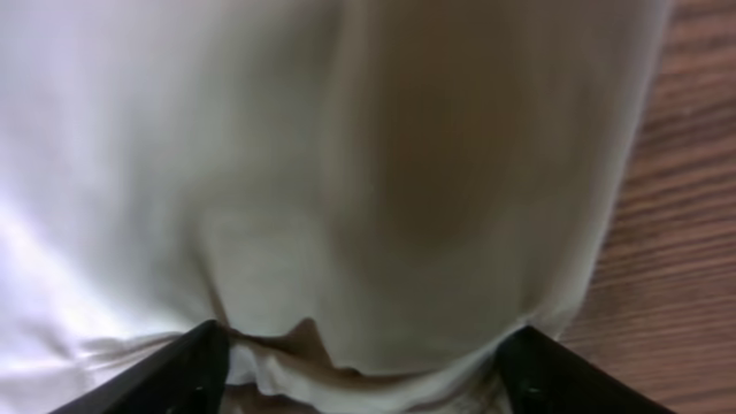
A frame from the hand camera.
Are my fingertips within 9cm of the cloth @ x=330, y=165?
yes
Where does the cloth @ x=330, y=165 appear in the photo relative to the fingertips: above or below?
above
